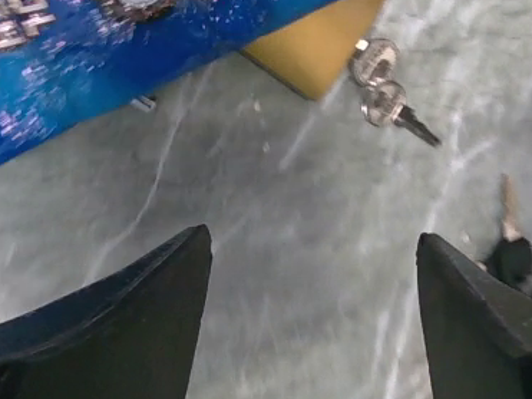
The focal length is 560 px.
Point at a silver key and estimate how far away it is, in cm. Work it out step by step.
Location: (373, 62)
Edge pixels: (374, 39), (374, 83)
Size in the image = 83 - 39 = 44 px
Actual size ≈ 1.7 cm
Depth = focal length * actual size / size in the image = 560 * 1.7 / 44 = 21.6 cm
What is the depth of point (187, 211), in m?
0.205
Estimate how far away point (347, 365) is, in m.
0.251
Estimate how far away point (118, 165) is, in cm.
19.1
